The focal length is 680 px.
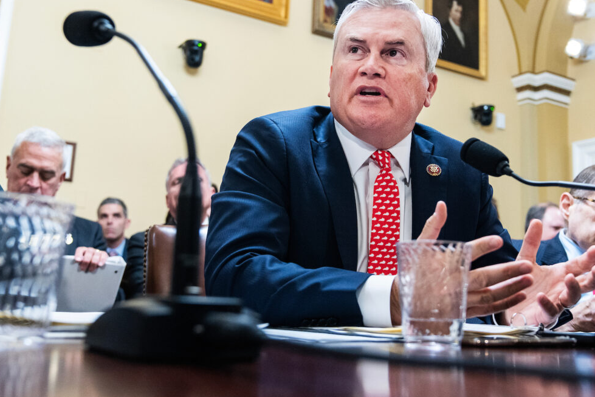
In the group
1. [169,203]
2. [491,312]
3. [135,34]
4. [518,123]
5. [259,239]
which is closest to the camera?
[491,312]

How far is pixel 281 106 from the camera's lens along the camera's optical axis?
5.37 metres

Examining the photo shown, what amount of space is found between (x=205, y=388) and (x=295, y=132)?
1.26 meters

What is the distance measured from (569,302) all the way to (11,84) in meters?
4.10

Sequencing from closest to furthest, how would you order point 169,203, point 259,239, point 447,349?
point 447,349 → point 259,239 → point 169,203

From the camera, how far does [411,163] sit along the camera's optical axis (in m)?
1.75

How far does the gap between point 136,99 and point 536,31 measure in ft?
13.5

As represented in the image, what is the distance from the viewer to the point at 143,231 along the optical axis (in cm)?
386

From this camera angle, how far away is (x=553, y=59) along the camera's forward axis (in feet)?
21.5

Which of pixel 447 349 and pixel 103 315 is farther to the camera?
pixel 447 349

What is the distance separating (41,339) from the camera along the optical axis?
2.40ft

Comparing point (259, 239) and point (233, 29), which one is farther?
point (233, 29)

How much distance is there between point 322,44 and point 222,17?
0.90 meters

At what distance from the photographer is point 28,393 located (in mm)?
416

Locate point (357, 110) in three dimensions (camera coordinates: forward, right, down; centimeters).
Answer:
(172, 15, -22)

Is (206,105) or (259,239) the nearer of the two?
(259,239)

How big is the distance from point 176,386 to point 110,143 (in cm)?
442

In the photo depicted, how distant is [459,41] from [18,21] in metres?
3.83

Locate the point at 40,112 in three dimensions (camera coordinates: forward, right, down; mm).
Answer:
(4474, -1666, -566)

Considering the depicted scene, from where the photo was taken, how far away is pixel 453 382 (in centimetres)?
47

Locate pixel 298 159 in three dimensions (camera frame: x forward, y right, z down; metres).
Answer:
(1.59, 0.00, -0.09)

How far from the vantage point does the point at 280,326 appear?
1197mm

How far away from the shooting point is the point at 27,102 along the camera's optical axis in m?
4.44
